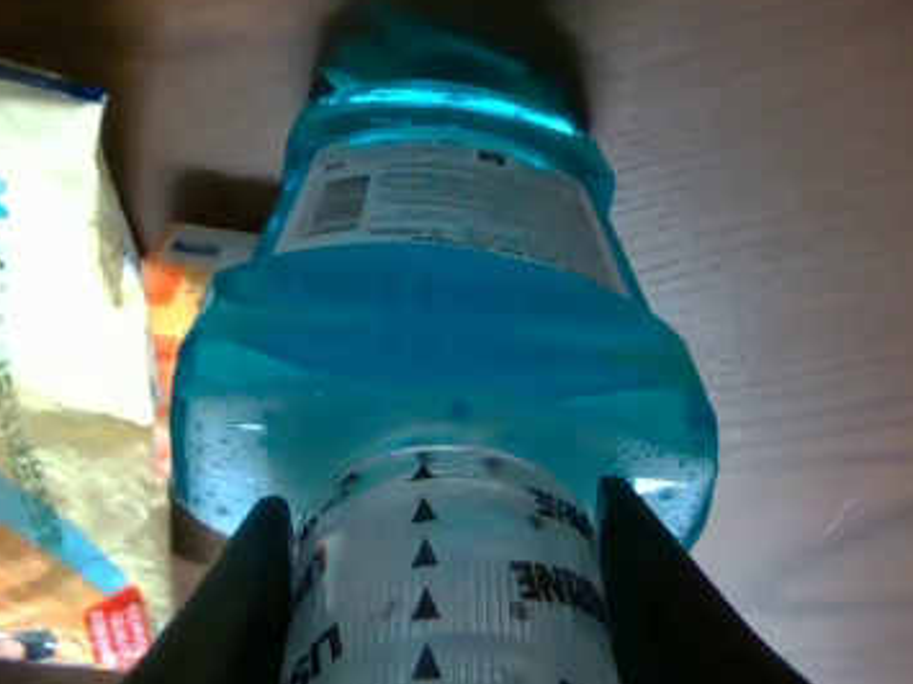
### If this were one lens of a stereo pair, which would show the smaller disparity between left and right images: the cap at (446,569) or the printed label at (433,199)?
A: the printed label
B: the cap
A

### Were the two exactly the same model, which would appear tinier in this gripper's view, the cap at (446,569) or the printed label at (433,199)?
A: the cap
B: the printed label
B

